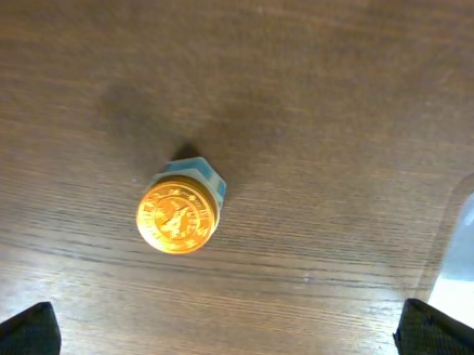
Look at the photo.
Is the small gold-lidded jar seen at (179, 212) less than 2 inches from where the fingers end?
Options: Yes | No
=> No
